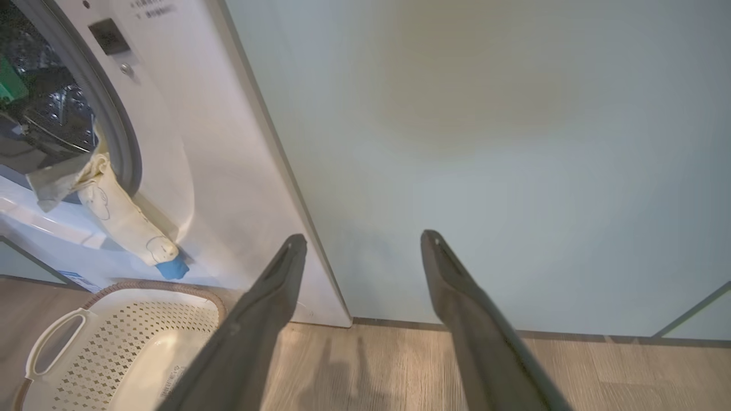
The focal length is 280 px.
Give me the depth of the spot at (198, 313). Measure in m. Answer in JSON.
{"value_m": 0.471}
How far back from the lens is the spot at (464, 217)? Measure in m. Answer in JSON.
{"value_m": 0.241}
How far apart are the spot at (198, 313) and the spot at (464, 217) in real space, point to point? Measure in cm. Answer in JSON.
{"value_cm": 47.1}
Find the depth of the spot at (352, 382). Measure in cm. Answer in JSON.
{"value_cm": 44.6}
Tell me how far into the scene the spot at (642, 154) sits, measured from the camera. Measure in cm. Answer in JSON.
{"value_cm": 17.5}
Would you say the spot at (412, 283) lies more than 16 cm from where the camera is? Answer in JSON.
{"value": true}
